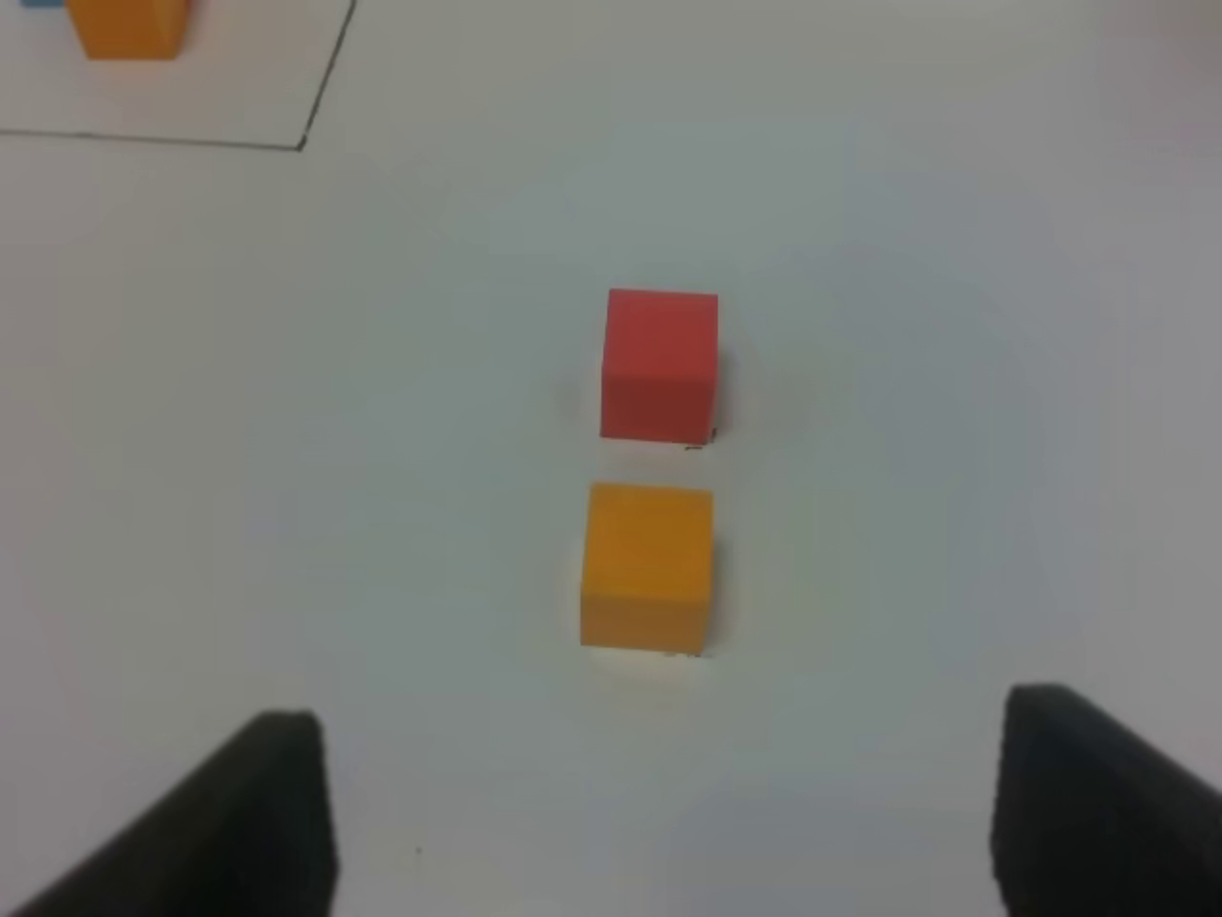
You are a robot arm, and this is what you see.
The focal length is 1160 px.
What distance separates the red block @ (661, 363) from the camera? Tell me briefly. It's roughly 41.0 centimetres from the lens.
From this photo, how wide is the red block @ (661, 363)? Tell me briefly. Just about 4.0 centimetres.
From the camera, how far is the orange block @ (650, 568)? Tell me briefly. Estimated at 36.5 centimetres.
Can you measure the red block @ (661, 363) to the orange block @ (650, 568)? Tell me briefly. ~8.2 centimetres
